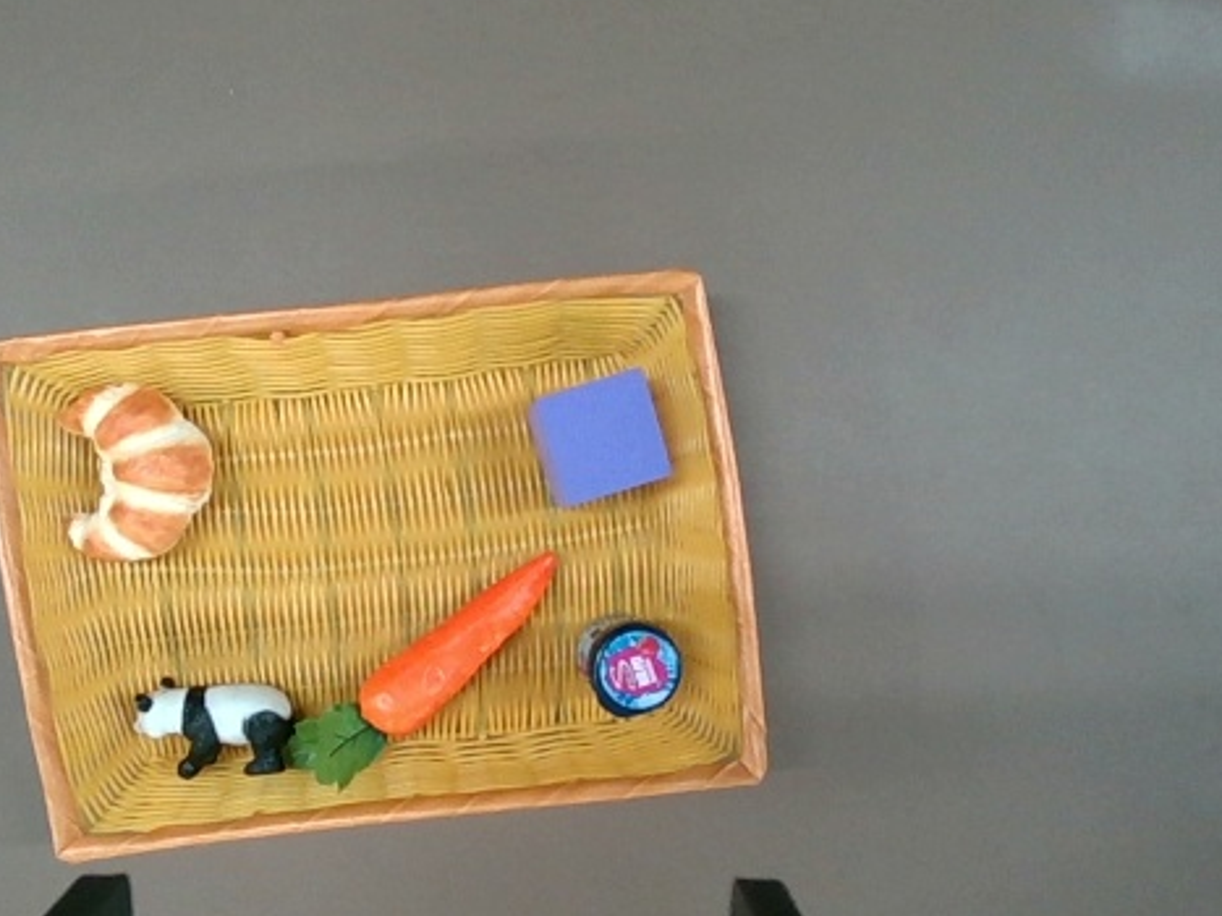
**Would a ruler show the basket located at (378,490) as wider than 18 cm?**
yes

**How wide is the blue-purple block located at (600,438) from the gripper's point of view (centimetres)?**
6.5 cm or so.

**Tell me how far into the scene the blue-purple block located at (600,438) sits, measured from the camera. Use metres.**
0.547 m.

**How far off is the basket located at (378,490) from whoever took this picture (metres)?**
Somewhere near 0.605 m.

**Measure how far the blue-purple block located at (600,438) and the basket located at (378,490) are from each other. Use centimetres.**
Straight line: 14.1 cm.

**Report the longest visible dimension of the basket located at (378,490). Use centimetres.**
Approximately 39.7 cm.

